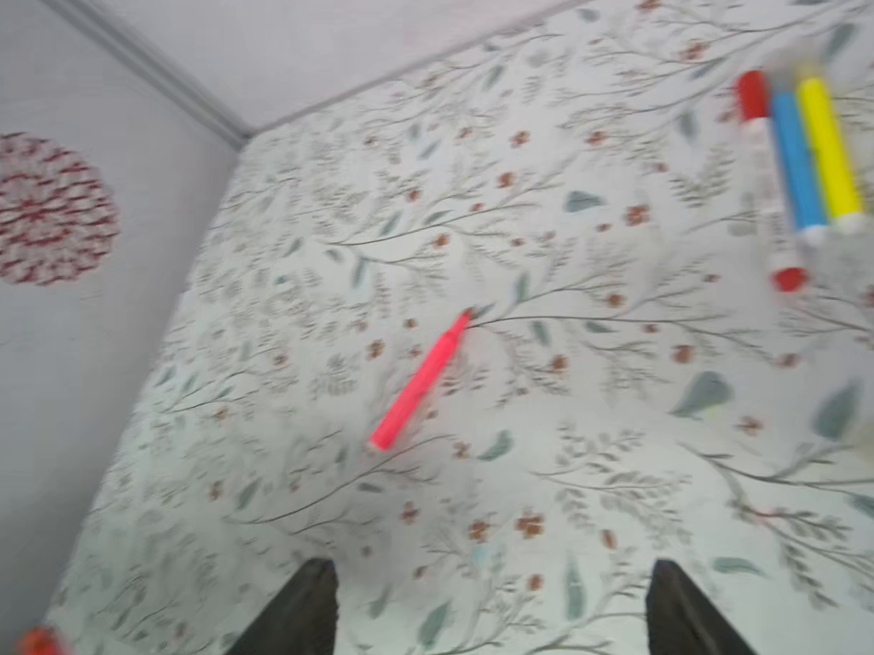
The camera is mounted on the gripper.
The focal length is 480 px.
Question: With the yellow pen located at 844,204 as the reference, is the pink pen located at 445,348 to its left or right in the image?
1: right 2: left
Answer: 2

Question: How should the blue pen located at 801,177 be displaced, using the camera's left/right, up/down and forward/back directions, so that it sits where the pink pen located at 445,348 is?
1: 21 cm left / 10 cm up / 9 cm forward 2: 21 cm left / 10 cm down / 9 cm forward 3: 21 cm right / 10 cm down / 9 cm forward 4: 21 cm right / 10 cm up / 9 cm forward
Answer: 2

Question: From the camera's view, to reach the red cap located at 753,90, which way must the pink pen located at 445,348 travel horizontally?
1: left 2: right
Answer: 2

